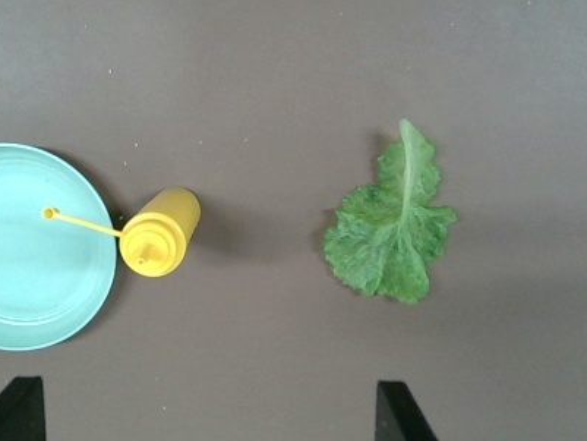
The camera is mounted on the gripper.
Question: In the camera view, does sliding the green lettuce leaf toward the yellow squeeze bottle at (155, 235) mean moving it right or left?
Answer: Left.

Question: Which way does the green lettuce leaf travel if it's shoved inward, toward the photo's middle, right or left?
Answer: Left.

